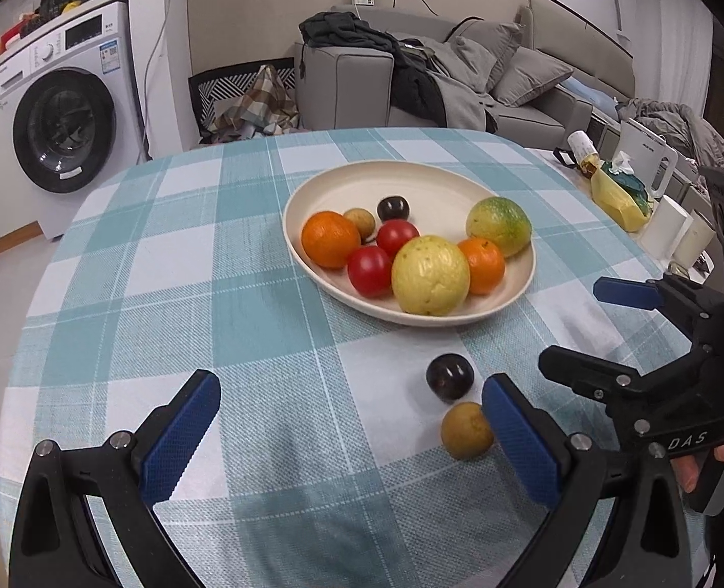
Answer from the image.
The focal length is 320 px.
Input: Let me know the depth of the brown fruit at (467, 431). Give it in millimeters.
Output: 128 mm
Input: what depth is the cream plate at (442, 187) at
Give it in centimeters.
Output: 29.2 cm
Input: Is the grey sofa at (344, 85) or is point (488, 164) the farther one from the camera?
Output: the grey sofa at (344, 85)
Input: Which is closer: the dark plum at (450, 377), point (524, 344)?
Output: the dark plum at (450, 377)
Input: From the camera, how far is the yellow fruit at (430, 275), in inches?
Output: 6.5 in
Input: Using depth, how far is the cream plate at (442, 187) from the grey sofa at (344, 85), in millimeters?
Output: 701 mm
